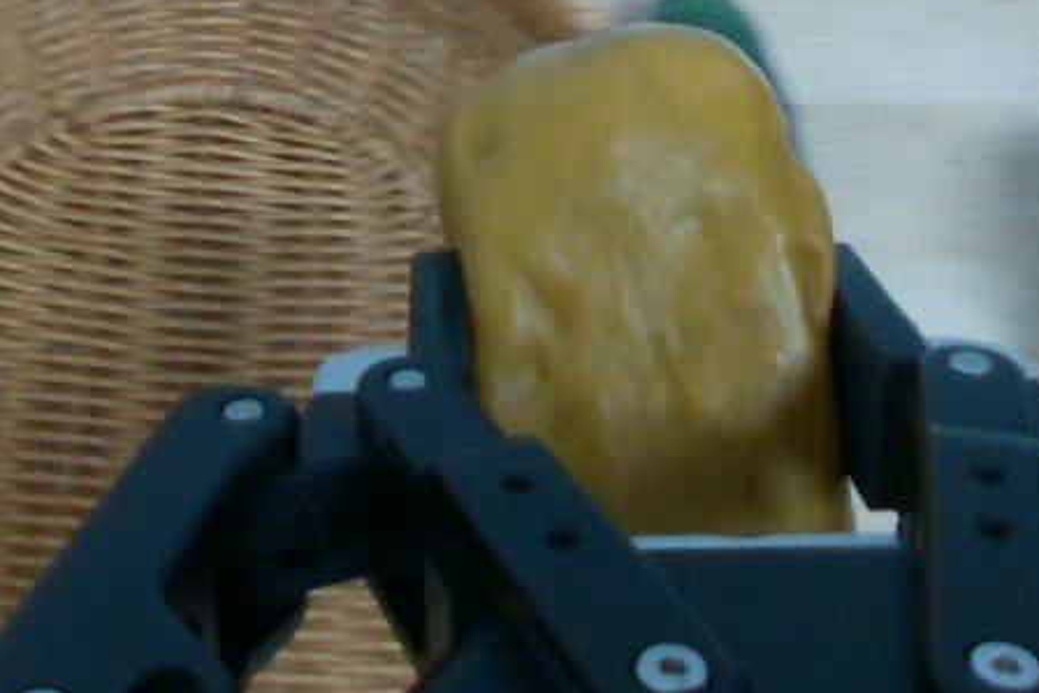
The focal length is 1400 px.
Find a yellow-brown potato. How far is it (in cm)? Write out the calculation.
Position in the image: (650, 279)
Opposite edges: (469, 297), (834, 272)
Size in pixels = sqrt((834 - 469)^2 + (297 - 272)^2) = 366 px
Physical size: about 4.5 cm
Distance from the camera = focal length * physical size / size in pixels = 1400 * 4.5 / 366 = 17.2 cm
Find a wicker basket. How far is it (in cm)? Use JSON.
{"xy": [10, 256], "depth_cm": 38.9}
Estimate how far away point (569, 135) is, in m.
0.179
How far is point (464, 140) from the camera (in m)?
0.188
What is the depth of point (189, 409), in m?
0.141
